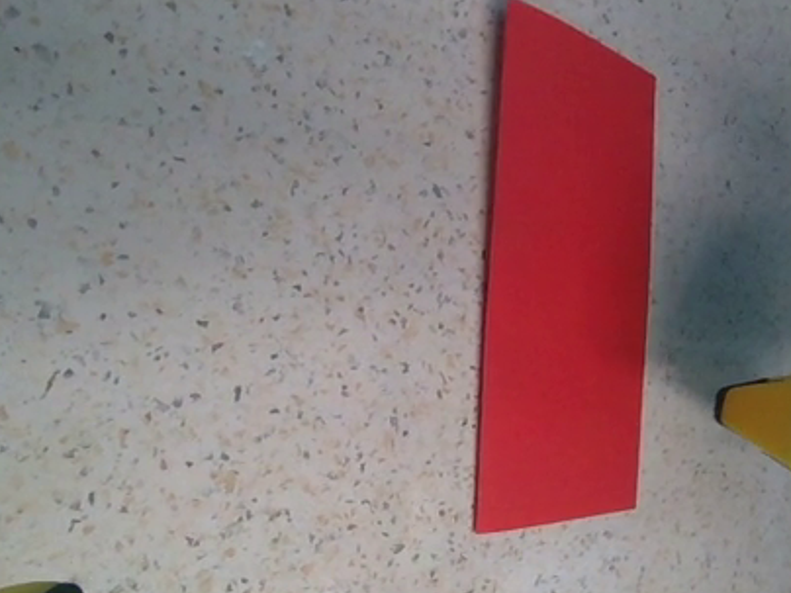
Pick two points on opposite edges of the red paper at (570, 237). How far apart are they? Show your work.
True span ≈ 19.4 cm
Opposite edges: (554, 522), (583, 35)
Span in pixels = √((583 - 554)² + (522 - 35)²) = 488 px
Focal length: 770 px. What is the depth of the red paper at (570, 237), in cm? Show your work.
Distance = focal length · true span / span in pixels = 770 · 19.4 / 488 = 30.6 cm
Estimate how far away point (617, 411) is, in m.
0.32
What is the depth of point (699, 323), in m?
0.36
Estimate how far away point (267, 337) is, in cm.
21.9
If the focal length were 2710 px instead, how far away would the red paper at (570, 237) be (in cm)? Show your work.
Distance = focal length · true span / span in pixels = 2710 · 19.4 / 488 = 107.7 cm
